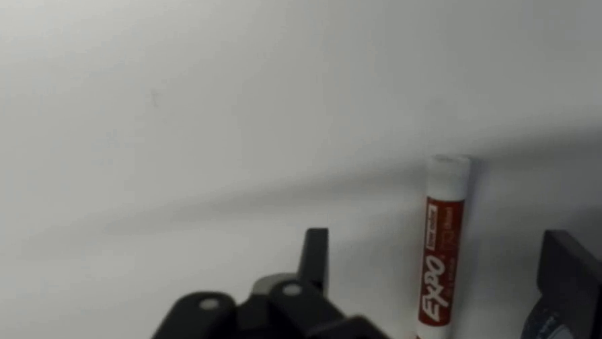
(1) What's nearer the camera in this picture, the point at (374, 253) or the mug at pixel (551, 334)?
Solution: The mug at pixel (551, 334)
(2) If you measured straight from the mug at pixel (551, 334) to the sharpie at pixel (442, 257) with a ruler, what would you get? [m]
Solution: Approximately 0.057 m
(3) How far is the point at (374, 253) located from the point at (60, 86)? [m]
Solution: Approximately 0.162 m
